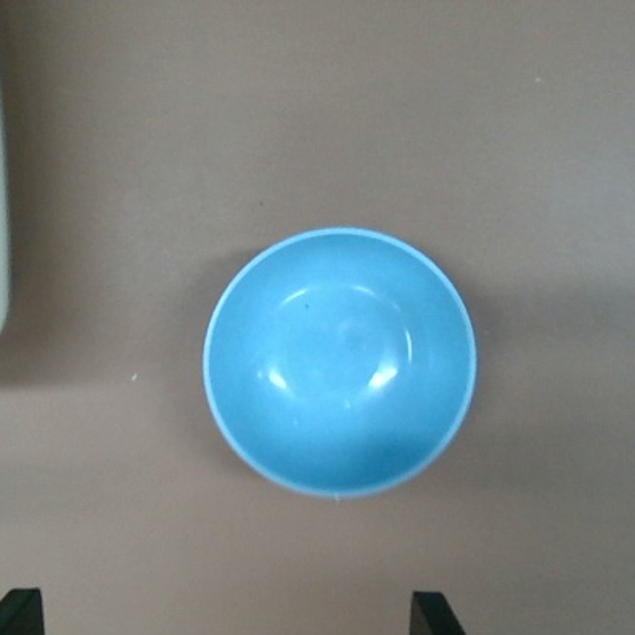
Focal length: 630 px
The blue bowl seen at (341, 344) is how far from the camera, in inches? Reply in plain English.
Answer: The distance from the camera to the blue bowl seen at (341, 344) is 13.7 inches.
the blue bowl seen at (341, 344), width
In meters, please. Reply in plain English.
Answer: The estimated width of the blue bowl seen at (341, 344) is 0.136 meters.
